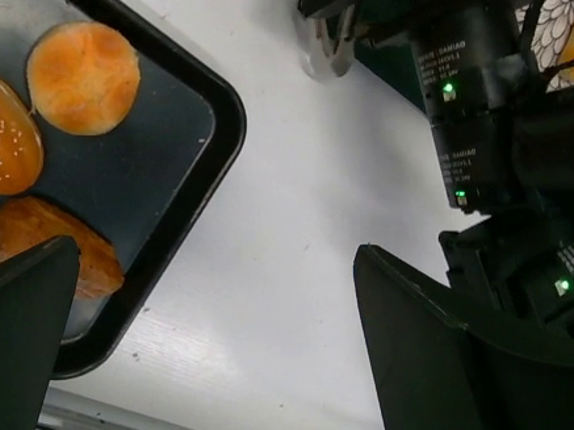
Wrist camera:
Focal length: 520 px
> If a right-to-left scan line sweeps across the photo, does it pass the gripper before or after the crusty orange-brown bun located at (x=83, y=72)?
Before.
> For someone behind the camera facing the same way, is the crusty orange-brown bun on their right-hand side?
No.
